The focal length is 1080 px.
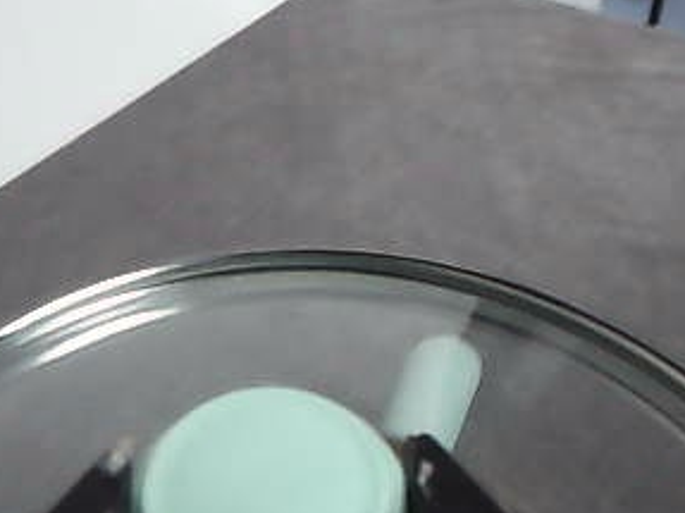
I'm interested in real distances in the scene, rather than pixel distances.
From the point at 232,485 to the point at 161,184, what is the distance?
0.62 m

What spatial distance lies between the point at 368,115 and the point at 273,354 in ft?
2.05

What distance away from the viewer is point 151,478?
10.9 cm

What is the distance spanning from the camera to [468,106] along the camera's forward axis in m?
0.81

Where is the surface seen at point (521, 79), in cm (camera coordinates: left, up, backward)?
(-13.6, 13.5, -83.3)

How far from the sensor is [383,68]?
33.26 inches

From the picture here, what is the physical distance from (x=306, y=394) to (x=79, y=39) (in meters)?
0.65

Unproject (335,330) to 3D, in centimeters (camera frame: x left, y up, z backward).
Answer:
(0.1, -1.2, -18.1)

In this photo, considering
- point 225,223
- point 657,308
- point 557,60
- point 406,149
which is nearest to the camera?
point 657,308

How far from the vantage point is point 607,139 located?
0.78 meters

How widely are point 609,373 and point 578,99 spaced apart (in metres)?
0.67

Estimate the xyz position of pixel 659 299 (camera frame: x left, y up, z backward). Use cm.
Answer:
(-18.4, -2.5, -64.9)

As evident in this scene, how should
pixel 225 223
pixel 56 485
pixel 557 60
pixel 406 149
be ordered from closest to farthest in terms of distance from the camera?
pixel 56 485, pixel 225 223, pixel 406 149, pixel 557 60

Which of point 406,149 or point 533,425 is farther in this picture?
point 406,149

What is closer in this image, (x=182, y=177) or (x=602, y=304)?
(x=602, y=304)

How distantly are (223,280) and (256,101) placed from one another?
62.8 centimetres

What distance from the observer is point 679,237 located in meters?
0.69

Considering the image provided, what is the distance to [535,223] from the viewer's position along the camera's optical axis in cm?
70.3

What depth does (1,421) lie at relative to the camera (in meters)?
0.17

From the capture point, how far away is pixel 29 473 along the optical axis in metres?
0.16

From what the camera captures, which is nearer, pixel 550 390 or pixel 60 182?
pixel 550 390

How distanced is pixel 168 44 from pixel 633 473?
695mm

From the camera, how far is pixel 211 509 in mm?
106
